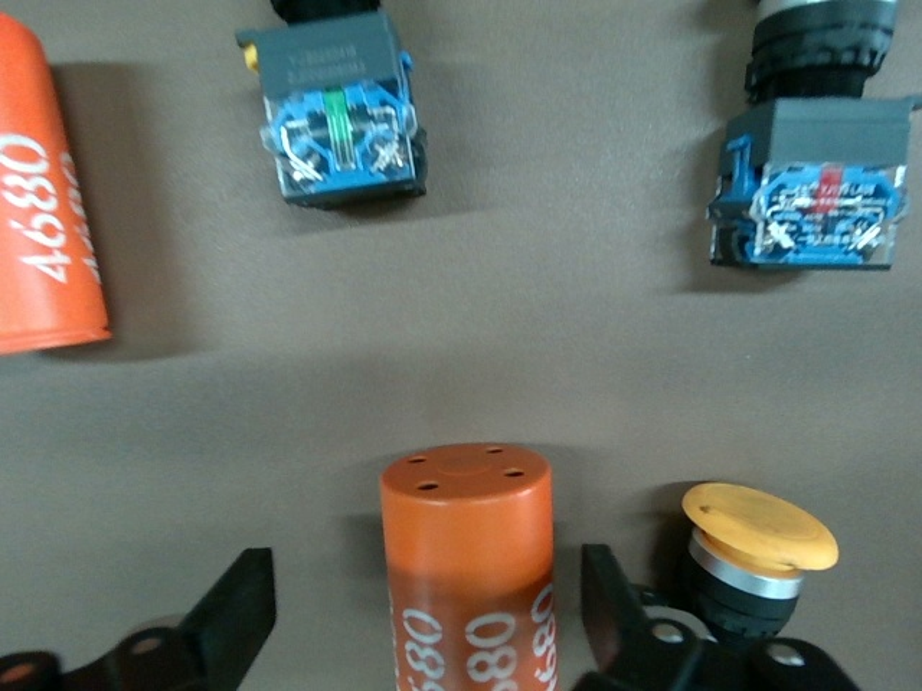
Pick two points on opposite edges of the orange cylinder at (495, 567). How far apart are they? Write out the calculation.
Actual size ≈ 4.1 cm
Endpoints: (388, 570), (554, 566)
Size in the image = √((554 - 388)² + (570 - 566)²) = 166 px
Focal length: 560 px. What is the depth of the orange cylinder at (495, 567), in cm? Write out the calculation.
Depth = focal length × actual size / size in the image = 560 × 4.1 / 166 = 13.8 cm
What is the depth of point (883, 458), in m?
0.166
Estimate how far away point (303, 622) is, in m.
0.177
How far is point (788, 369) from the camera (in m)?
0.163
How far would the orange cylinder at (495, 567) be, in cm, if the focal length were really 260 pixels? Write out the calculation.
Depth = focal length × actual size / size in the image = 260 × 4.1 / 166 = 6.4 cm
